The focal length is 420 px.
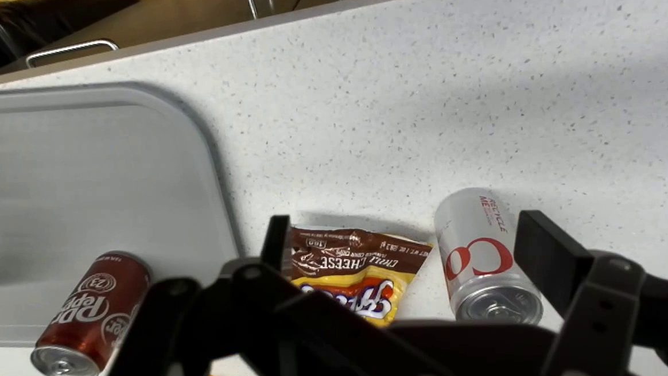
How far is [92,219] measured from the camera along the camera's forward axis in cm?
38.4

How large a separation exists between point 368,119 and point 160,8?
2.511 ft

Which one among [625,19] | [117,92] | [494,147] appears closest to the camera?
[625,19]

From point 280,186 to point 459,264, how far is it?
15.5 centimetres

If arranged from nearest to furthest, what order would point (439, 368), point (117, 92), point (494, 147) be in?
1. point (439, 368)
2. point (117, 92)
3. point (494, 147)

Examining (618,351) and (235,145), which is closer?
(618,351)

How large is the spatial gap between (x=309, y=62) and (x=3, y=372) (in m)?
0.603

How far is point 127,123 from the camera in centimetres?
32.4

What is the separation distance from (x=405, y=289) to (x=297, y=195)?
5.32 inches

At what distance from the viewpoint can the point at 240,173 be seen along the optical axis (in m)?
0.348

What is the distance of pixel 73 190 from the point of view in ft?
1.199

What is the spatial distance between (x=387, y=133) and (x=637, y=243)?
24.2 centimetres

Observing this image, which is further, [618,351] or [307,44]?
[307,44]

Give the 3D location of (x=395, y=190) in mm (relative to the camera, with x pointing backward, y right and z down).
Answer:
(-349, 51, 2)

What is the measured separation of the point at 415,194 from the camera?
0.350 m

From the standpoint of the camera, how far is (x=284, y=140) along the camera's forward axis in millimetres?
327

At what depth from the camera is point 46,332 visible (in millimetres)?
336

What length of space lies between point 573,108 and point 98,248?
429mm

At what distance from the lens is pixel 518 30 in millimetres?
271

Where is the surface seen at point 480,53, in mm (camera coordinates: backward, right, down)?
(-281, 97, -90)

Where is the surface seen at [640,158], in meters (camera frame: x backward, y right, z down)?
(-0.319, 0.230, -0.022)

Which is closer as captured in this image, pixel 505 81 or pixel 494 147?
pixel 505 81

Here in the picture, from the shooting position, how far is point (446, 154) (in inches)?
12.86
